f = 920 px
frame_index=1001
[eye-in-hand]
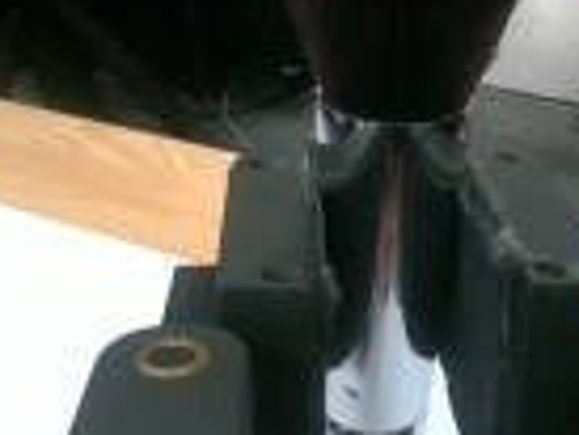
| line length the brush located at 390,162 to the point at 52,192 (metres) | 0.450 |
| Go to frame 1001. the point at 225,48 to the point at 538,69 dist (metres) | 0.614 |
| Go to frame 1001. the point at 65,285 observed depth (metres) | 0.423 |
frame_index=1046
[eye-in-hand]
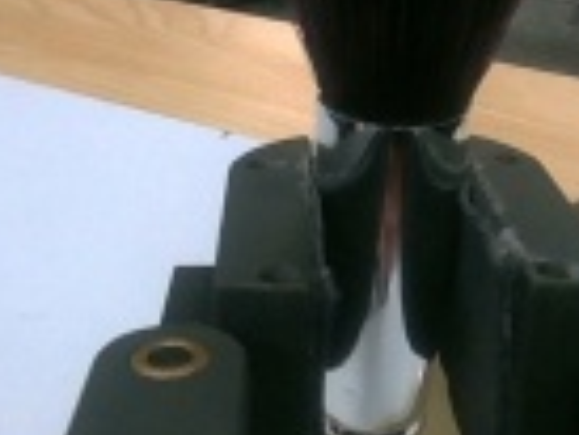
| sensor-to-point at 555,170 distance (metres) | 0.354 |
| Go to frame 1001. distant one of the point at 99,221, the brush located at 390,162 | point at 99,221 |
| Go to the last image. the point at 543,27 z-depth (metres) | 1.551 |
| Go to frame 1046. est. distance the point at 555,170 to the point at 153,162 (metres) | 0.156 |
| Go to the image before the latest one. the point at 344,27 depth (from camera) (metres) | 0.083 |
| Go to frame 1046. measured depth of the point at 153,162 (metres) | 0.362 |
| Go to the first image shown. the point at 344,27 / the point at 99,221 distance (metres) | 0.417 |
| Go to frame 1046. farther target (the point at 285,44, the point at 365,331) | point at 285,44 |
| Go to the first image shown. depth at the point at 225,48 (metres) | 1.603 |
